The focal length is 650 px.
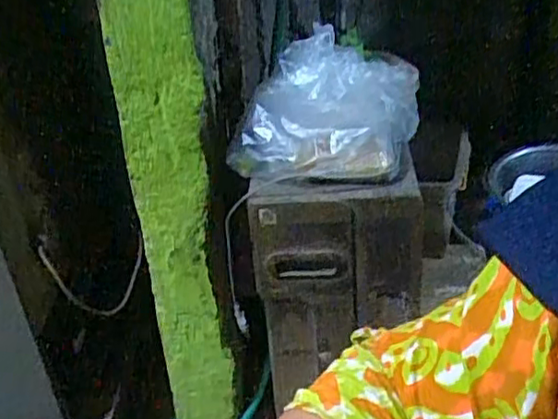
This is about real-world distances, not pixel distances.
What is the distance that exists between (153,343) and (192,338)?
0.624 feet

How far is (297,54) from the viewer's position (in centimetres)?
87.2

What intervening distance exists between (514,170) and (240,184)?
535 millimetres

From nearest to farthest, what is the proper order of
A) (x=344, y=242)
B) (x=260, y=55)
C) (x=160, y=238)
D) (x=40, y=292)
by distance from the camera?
(x=344, y=242) → (x=160, y=238) → (x=40, y=292) → (x=260, y=55)

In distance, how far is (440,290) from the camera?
1.64 m

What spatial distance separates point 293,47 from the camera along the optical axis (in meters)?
0.87

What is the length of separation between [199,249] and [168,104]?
240 millimetres

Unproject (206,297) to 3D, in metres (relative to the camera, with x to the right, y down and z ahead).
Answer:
(-0.117, 0.142, 1.057)

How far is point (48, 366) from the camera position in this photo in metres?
1.19

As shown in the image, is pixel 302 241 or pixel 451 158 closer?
pixel 302 241

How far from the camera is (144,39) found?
2.662 ft

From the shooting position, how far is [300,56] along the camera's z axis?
2.849 ft

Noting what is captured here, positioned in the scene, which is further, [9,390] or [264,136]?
[9,390]

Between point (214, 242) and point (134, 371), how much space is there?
1.394 feet

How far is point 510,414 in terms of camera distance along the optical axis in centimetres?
31.2

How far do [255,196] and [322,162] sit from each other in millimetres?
101

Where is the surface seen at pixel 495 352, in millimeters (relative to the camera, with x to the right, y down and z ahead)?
(105, 69, 309)

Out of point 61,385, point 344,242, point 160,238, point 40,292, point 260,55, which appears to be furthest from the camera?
point 260,55

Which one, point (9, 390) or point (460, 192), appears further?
point (460, 192)

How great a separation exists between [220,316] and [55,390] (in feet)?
1.23

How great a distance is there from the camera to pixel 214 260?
1.02 m

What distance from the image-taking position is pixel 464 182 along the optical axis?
1487 mm

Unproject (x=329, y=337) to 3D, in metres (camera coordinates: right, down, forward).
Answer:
(0.078, 0.196, 0.994)
